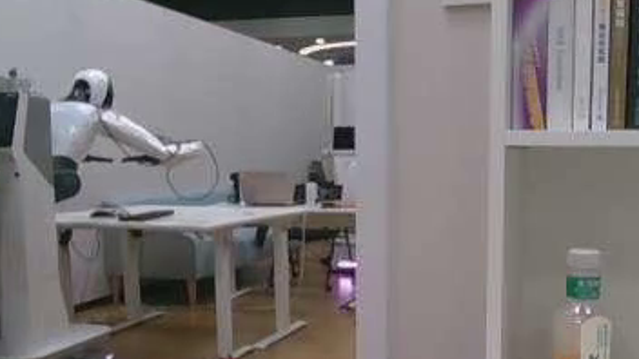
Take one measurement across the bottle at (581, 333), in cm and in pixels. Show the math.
Actual size ≈ 6.6 cm
Edge pixels: (554, 332), (610, 335)
Size in the image = √((610 - 554)² + (335 - 332)²) = 56 px
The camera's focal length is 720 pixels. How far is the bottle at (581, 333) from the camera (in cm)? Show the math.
Depth = focal length · actual size / size in the image = 720 · 6.6 / 56 = 84.9 cm
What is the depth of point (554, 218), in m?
1.07
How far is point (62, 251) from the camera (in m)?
3.69
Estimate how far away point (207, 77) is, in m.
5.79
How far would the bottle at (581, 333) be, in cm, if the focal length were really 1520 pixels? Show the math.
Depth = focal length · actual size / size in the image = 1520 · 6.6 / 56 = 179.1 cm
